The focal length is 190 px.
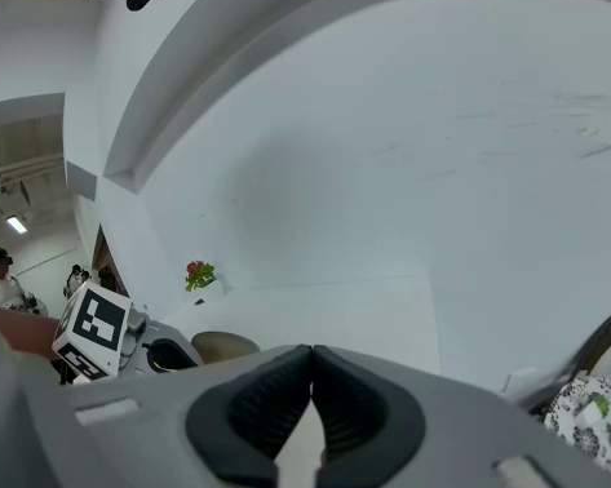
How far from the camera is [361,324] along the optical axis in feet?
0.990

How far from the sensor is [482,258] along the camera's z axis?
302mm

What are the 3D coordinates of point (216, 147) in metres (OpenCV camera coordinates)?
(-0.266, -0.286, 0.523)

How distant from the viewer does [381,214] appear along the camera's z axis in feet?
1.235

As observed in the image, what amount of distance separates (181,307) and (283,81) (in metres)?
0.796

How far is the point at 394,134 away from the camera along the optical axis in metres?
0.317

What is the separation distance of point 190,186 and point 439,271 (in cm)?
79.1

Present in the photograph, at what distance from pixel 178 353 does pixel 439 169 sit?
20.27 inches

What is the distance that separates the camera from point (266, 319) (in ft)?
1.363

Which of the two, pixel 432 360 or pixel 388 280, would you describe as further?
pixel 388 280

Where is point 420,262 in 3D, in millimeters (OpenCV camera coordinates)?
(238, 38, 366)

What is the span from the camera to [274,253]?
21.32 inches

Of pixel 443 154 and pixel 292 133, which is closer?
pixel 443 154

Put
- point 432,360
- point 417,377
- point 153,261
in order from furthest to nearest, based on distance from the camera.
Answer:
1. point 153,261
2. point 432,360
3. point 417,377

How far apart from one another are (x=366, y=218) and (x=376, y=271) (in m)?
0.122

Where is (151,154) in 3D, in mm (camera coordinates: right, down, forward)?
(-696, -407, 714)

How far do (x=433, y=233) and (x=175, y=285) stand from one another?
3.947 ft

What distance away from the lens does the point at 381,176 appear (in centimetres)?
35.3

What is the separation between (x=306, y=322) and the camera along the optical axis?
1.186 feet

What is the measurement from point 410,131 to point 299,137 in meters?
0.231

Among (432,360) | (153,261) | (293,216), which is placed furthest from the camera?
(153,261)

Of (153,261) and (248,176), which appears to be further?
(153,261)

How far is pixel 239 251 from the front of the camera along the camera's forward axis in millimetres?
605
